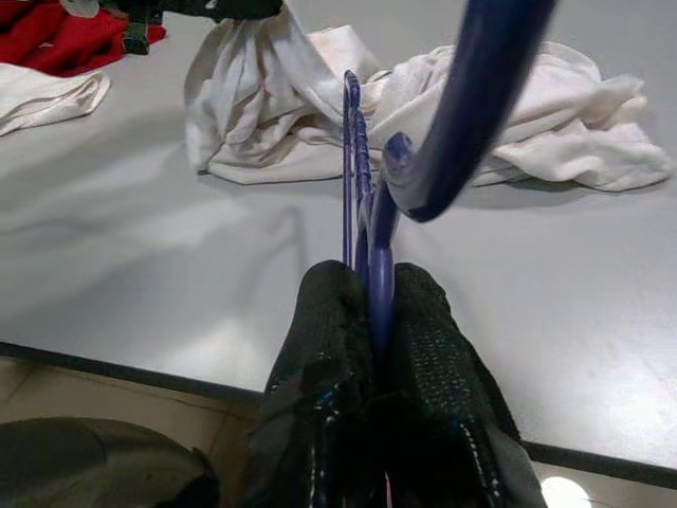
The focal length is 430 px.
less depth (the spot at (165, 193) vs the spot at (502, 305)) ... The spot at (502, 305).
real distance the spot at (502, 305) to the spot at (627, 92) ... 0.177 m.
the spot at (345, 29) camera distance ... 0.306 m.
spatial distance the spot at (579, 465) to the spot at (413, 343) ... 0.141 m.
